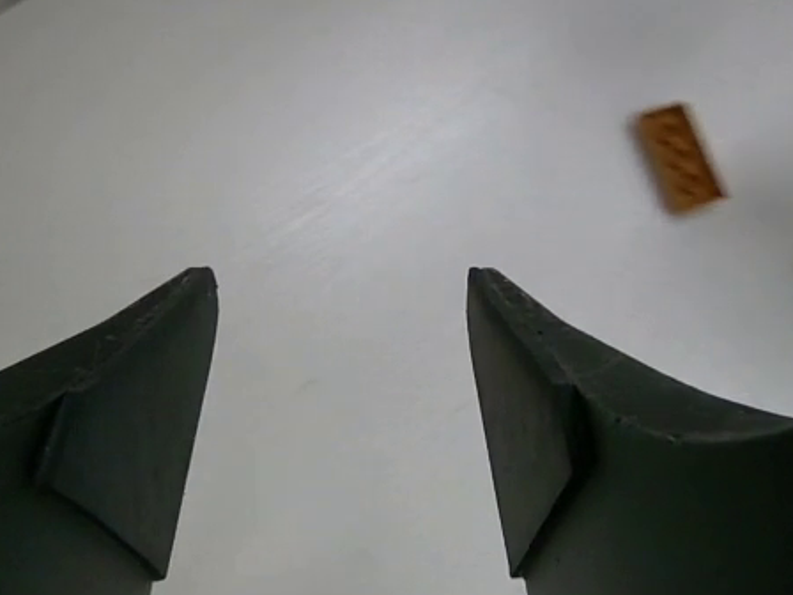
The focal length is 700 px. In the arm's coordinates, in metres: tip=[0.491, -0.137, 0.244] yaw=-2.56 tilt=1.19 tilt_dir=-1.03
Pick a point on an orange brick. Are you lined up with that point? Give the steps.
Orange brick: at (684, 170)
Going straight down, the gripper lands at: (311, 364)
Offset right in the picture ≈ 0.218 m
Offset up in the picture ≈ 0.112 m
Picture right, in the arm's axes = (cos(yaw), sin(yaw)) = (cos(-2.56), sin(-2.56)) = (-0.836, -0.549)
Picture up, in the arm's axes = (-sin(yaw), cos(yaw)) = (0.549, -0.836)
Move = offset right × picture right + offset up × picture up = 0.218 × (-0.836, -0.549) + 0.112 × (0.549, -0.836) = (-0.121, -0.213) m
Target = tip + move = (0.491, -0.137) + (-0.121, -0.213) = (0.370, -0.350) m
Length of the move = √((-0.121)² + (-0.213)²) = 0.245 m
Lined up (within 0.02 m)? 0.245 ≥ 0.02, so no
